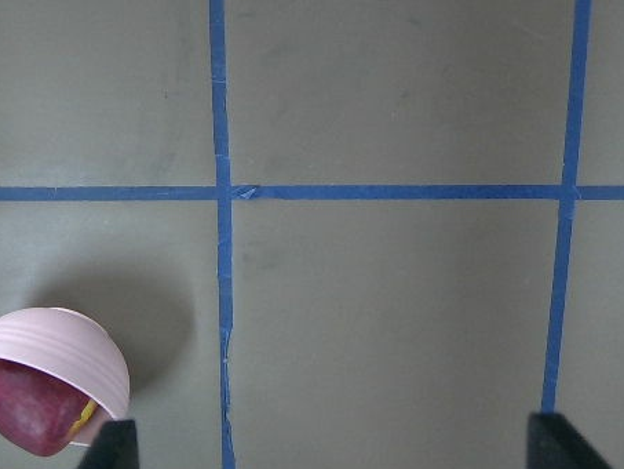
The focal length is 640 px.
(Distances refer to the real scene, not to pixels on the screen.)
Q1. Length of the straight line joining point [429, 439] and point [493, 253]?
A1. 0.151 meters

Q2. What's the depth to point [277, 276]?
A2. 0.457 meters

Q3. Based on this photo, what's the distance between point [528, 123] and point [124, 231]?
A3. 0.286 meters

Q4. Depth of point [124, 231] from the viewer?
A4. 0.448 meters

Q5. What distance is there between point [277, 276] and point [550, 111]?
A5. 0.216 meters

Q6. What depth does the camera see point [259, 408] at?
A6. 0.485 meters

